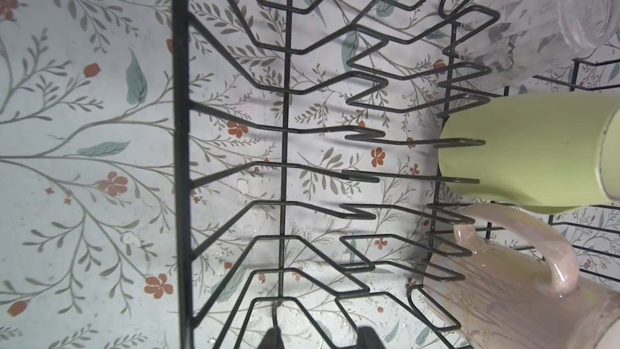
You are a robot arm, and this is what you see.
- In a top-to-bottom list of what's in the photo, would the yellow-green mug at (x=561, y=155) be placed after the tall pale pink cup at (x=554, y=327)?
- no
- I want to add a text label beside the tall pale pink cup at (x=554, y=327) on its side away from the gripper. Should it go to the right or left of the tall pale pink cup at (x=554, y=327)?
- right
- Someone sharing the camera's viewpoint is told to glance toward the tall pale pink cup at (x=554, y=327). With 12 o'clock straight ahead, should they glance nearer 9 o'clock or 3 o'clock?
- 3 o'clock
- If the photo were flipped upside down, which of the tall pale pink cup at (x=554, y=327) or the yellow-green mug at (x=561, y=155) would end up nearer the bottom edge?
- the yellow-green mug
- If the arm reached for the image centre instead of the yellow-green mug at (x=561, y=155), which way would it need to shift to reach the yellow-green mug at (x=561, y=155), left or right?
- right
